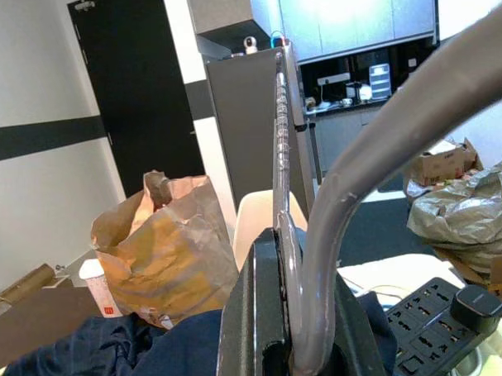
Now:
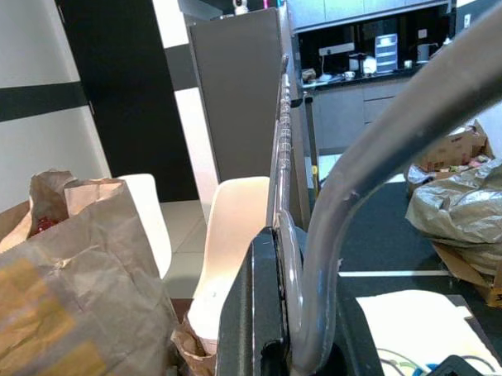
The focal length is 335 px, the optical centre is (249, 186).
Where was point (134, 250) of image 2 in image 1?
[218, 221]
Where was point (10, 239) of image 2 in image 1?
[142, 212]
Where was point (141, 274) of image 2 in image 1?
[223, 238]
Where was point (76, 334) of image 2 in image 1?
[195, 266]
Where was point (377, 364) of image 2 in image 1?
on the gripper
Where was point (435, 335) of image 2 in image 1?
[428, 278]
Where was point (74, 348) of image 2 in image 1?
[195, 274]
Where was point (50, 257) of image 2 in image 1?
[179, 217]
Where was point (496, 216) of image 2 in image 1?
[487, 219]
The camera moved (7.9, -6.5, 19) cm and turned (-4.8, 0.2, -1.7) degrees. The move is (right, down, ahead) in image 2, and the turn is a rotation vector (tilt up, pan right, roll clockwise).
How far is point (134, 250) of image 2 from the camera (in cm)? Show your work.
Match in image 1: (218, 221)
Lens distortion: small
Without the rotation = (218, 221) rotated by (4.8, -0.2, 1.7) degrees = (216, 192)
Shift in x = 216 - 134 = 82 px
Pixels from centre = 216 - 249 = -33 px
Depth = (focal length * move right - pixels from centre * move ahead) / shift = (335 * 7.9 - (-33) * 19) / 82 = (2646.5 - (-627)) / 82 = 3273.5 / 82 = 39.9 cm
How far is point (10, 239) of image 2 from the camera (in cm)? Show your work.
Match in image 1: (142, 212)
Lens distortion: small
Without the rotation = (142, 212) rotated by (4.8, -0.2, 1.7) degrees = (141, 181)
Shift in x = 141 - 10 = 131 px
Pixels from centre = 141 - 249 = -108 px
Depth = (focal length * move right - pixels from centre * move ahead) / shift = (335 * 7.9 - (-108) * 19) / 131 = (2646.5 - (-2052)) / 131 = 4698.5 / 131 = 35.9 cm
